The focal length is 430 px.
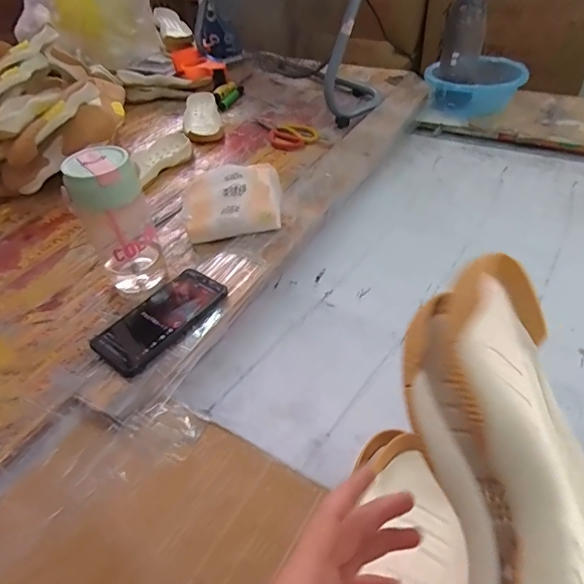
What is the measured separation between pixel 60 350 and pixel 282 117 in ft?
2.49

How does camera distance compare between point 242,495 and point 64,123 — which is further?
point 64,123

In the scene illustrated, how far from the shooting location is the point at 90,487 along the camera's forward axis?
42.5 centimetres

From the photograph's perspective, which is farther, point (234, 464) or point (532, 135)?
point (532, 135)

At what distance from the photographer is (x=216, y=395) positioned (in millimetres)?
531

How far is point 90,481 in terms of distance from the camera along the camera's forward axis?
428mm

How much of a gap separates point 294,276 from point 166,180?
1.144 ft

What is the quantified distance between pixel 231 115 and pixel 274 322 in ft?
2.15

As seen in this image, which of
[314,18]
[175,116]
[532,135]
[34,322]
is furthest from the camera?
[314,18]

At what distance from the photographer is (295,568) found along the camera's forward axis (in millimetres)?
223

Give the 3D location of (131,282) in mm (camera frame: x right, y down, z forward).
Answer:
(-229, -14, 620)

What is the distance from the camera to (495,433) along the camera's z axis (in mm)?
200

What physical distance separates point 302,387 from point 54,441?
0.28 meters

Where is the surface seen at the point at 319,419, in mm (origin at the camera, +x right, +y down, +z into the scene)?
(31, 147, 501)

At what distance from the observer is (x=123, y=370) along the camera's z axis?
498 millimetres

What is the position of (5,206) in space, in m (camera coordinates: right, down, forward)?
(-0.526, -0.158, 0.798)

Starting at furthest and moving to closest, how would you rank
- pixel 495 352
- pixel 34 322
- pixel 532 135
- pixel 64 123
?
pixel 532 135, pixel 64 123, pixel 34 322, pixel 495 352

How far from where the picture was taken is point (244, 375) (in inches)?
21.86

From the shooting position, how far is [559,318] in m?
0.58

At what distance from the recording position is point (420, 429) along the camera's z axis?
245 millimetres

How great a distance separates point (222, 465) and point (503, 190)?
27.45 inches

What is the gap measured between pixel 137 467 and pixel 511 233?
63.7cm

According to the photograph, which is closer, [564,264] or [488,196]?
[564,264]
